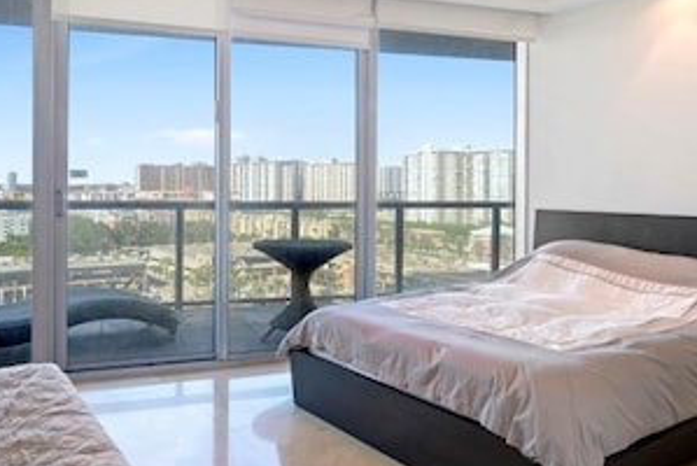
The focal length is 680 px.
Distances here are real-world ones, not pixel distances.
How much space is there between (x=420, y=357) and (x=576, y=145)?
2.78 m

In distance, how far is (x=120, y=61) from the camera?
4.05 m

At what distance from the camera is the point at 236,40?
429 centimetres

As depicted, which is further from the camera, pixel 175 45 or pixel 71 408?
pixel 175 45

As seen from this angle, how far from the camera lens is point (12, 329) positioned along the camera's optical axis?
392 cm

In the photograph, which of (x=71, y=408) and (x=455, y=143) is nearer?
(x=71, y=408)

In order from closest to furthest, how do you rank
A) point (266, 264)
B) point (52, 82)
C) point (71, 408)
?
point (71, 408), point (52, 82), point (266, 264)

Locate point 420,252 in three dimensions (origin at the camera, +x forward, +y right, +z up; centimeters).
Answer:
(535, 56, -15)

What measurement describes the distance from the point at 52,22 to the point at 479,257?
3563mm

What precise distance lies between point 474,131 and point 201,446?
3.31m

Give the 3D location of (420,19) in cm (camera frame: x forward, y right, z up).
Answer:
(475, 50, 149)

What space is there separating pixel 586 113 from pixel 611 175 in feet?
1.65

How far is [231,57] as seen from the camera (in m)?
4.27

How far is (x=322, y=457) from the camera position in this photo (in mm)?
3007

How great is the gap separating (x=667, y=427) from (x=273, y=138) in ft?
9.36

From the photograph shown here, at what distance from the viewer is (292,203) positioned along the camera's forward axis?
4.62 meters

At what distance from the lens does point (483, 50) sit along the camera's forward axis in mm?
5279

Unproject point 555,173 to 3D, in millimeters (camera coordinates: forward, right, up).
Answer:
(5130, 1540, 447)

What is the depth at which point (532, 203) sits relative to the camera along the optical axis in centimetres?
533

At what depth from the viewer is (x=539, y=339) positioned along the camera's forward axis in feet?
9.71

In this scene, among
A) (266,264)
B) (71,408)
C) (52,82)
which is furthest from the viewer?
(266,264)

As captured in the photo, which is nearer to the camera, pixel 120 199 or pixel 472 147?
pixel 120 199

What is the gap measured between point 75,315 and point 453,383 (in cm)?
246
